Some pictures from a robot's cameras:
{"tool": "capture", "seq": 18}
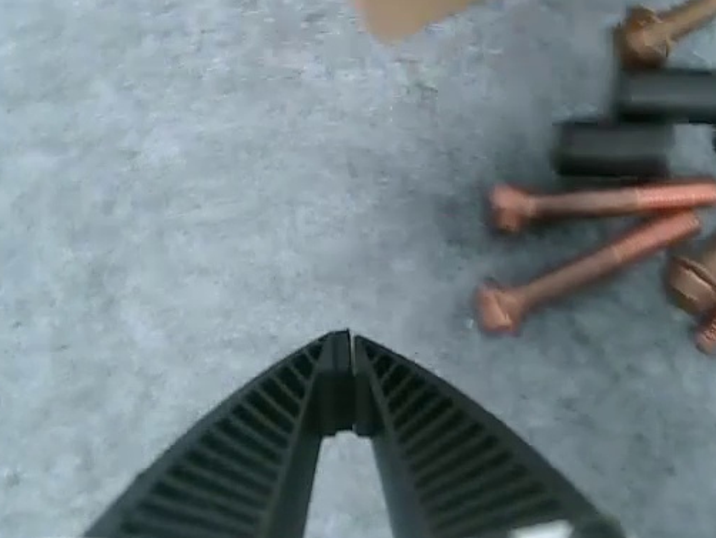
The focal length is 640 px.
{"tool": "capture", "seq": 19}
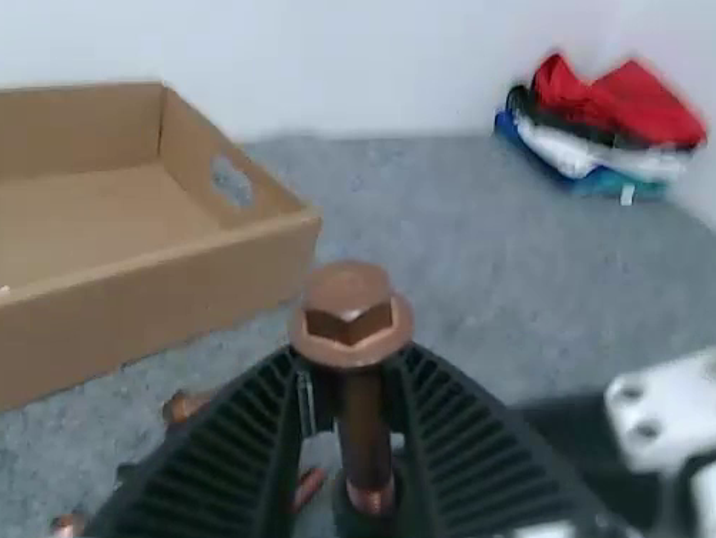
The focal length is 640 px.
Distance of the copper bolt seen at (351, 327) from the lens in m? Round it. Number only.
0.11
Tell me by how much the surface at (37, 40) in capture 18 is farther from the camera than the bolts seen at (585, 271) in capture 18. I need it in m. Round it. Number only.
0.06
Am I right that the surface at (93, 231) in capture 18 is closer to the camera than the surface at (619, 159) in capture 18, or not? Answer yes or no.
No.
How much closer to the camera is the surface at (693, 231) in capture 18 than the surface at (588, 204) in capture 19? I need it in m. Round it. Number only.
0.44
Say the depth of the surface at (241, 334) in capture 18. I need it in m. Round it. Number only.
0.23
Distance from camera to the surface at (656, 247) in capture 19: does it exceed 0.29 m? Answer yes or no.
Yes.
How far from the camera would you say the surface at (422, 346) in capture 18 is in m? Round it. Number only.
0.22
